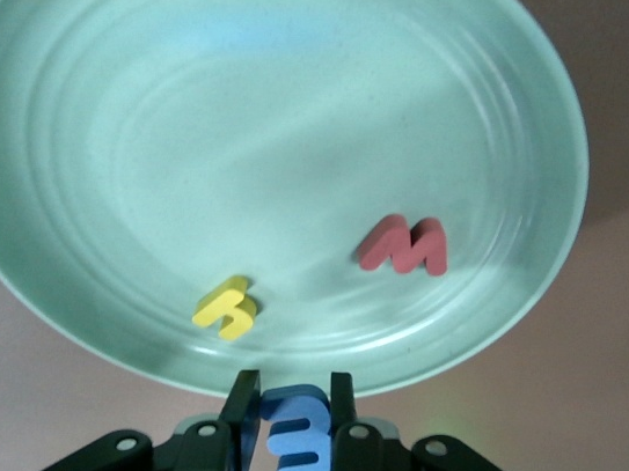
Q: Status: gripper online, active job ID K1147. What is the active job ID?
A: The active job ID is K1147.
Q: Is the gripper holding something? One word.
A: Yes
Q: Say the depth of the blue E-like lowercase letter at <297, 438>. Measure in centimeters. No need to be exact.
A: The camera is 15 centimetres from the blue E-like lowercase letter at <297, 438>.
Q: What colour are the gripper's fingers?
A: The gripper's fingers are black.
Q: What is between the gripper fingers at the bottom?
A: a blue foam letter
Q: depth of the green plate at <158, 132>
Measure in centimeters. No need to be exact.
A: 15 centimetres or so.
